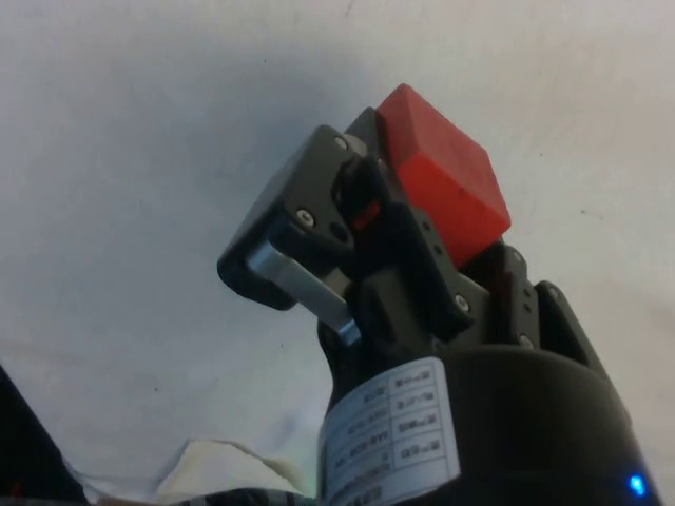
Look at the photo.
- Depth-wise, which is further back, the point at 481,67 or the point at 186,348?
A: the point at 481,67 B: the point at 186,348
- B: the point at 186,348
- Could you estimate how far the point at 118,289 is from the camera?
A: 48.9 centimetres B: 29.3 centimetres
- A: 48.9 centimetres
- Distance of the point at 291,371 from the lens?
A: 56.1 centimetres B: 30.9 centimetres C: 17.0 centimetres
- A: 56.1 centimetres
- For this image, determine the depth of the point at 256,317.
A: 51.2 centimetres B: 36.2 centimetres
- A: 51.2 centimetres
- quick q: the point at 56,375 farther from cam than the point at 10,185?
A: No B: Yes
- B: Yes
